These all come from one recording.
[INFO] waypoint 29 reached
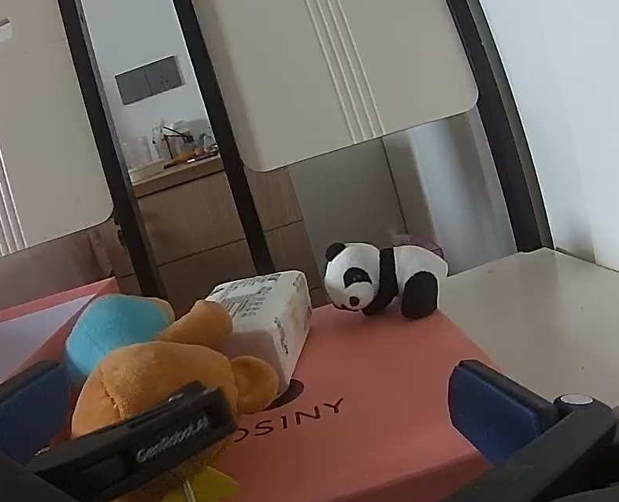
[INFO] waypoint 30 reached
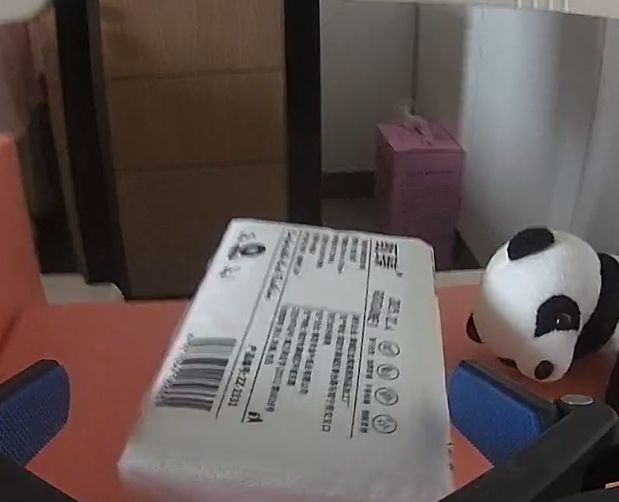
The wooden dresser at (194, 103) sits 81.7 cm from the camera.
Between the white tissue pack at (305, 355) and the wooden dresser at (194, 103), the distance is 70.8 cm.
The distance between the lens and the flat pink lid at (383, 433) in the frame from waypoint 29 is 32.8 cm.
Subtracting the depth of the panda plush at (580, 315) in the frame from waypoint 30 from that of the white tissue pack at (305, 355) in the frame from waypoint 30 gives -4.6 cm.
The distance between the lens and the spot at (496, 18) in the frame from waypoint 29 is 62.5 cm.
